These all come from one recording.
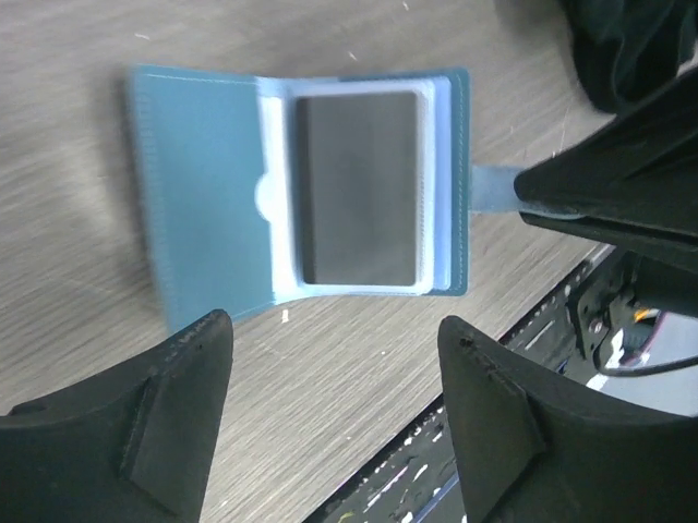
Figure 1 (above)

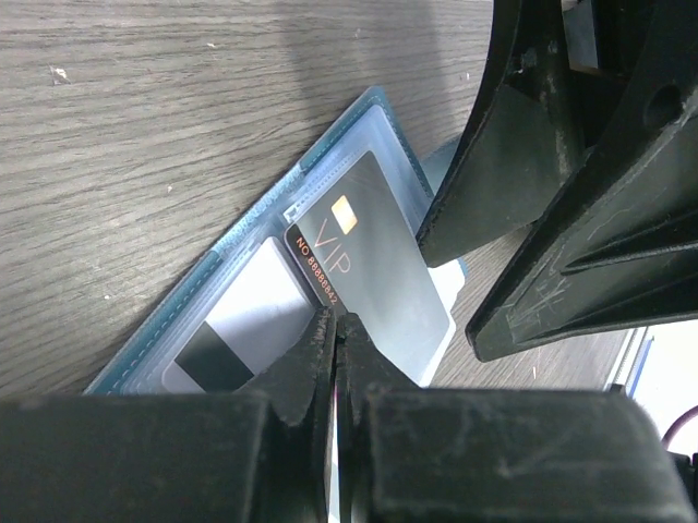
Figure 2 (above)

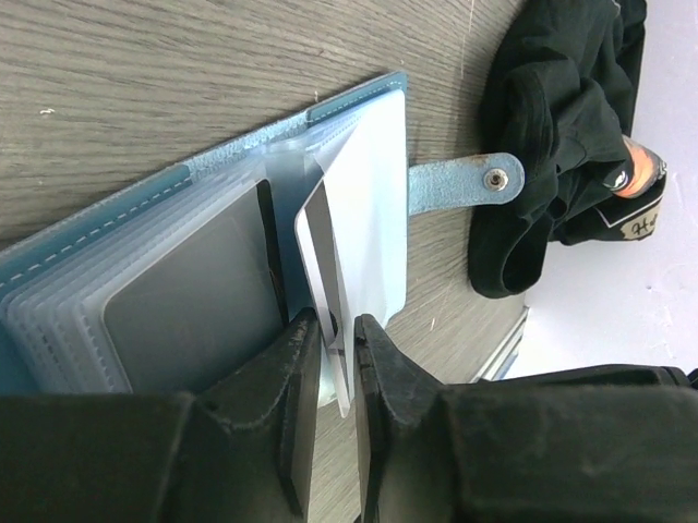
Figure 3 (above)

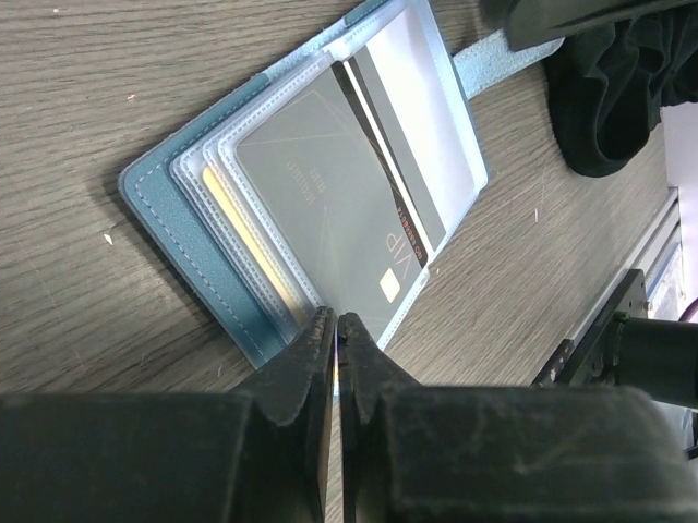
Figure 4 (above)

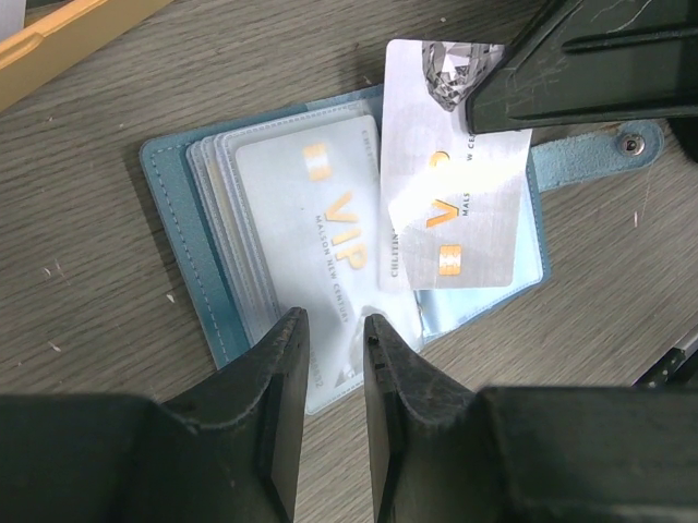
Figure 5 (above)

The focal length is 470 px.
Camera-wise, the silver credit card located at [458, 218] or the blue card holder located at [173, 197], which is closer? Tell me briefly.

The closer one is the blue card holder.

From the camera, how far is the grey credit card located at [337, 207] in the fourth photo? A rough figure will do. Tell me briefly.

152 mm or so.

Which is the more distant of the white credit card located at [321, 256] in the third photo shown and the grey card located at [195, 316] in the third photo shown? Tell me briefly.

The white credit card is farther.

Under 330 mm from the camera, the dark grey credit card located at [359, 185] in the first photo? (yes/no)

yes

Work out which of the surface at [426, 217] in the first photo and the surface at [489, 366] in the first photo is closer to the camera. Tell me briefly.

The surface at [489, 366] in the first photo, by the look of it.

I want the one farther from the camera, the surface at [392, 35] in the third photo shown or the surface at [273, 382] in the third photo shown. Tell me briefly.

Farther: the surface at [392, 35] in the third photo shown

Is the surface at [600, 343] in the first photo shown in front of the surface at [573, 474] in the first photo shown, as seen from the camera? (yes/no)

no

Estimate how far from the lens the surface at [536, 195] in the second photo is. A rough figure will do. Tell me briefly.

187 mm from the camera.

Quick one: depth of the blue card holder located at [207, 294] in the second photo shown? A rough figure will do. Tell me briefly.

Around 124 mm.

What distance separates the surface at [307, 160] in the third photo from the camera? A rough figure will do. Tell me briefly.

Approximately 120 mm.

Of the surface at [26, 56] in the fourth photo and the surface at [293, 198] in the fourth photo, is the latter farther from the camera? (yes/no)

yes

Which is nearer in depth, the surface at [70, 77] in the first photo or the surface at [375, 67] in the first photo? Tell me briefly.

Pretty sure it's the surface at [70, 77] in the first photo.

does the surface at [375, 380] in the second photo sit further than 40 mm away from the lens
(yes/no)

yes

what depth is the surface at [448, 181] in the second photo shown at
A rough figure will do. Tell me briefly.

Looks like 178 mm.

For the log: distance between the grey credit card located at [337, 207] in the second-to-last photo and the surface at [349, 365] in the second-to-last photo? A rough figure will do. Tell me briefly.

Just about 69 mm.

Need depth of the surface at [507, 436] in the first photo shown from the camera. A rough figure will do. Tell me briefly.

Estimated at 87 mm.

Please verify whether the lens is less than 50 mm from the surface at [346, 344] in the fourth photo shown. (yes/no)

no

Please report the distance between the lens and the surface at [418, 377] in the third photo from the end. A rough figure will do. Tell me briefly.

Roughly 90 mm from the viewpoint.

